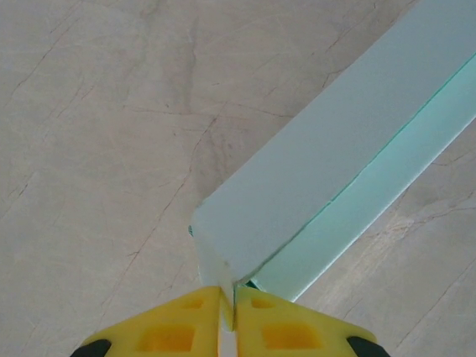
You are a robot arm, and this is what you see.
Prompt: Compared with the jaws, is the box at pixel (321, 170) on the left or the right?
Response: right

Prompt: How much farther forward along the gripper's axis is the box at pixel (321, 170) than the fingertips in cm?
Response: 2.0 cm

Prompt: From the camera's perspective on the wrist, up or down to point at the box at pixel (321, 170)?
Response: up

